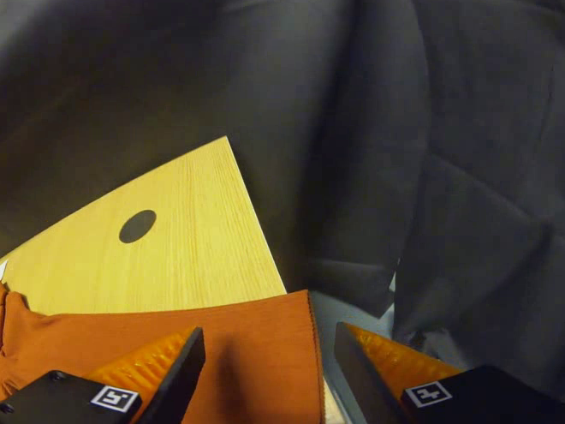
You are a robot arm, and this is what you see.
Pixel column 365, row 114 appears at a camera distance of 42.3 cm.
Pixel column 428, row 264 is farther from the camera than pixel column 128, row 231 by 25.2 cm.
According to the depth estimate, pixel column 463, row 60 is 28.0 cm from the camera.
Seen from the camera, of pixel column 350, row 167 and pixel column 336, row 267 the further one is pixel column 336, row 267.
